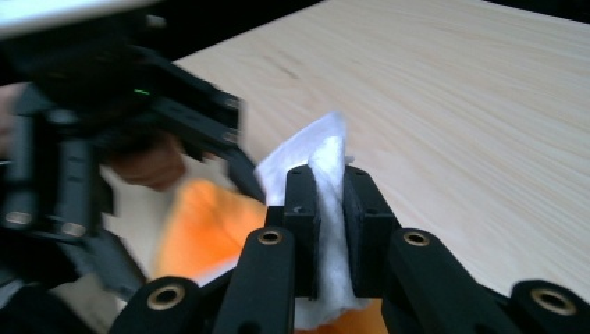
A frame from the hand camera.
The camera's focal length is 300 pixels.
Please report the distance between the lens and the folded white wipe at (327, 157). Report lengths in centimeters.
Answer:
11.2 cm.
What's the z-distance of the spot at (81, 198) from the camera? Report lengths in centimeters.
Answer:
13.4 cm.
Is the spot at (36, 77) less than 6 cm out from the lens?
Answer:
No.
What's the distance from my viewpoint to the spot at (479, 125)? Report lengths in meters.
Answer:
0.290 m.
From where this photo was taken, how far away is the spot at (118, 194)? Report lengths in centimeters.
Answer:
30.6 cm.
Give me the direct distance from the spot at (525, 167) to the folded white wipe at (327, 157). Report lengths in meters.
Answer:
0.226 m.
